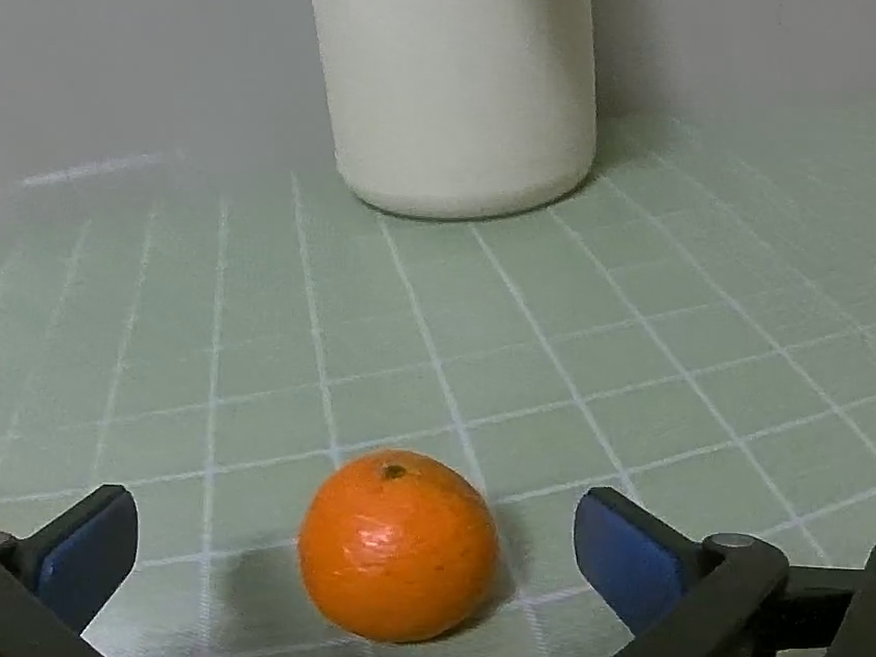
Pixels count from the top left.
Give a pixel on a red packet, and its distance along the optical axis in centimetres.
This photo doesn't show any red packet.

